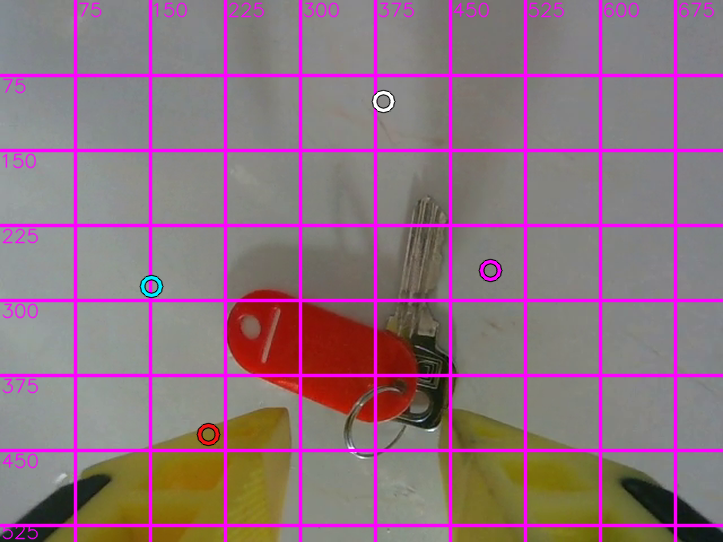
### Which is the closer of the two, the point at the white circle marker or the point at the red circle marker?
point at the red circle marker

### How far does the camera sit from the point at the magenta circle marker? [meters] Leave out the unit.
0.099

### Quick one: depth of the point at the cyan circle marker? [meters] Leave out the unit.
0.117

